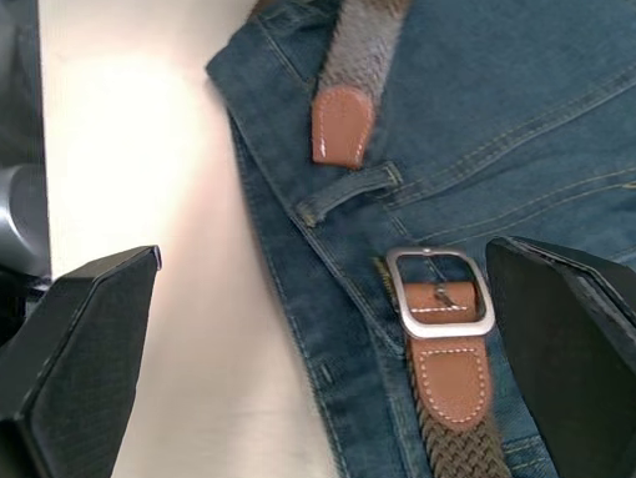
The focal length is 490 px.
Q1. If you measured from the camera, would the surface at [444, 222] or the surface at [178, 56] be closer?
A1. The surface at [444, 222].

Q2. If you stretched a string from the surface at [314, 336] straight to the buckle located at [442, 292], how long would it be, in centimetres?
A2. ~6.0 centimetres.

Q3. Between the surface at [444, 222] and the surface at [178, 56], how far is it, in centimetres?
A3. ~20.5 centimetres.

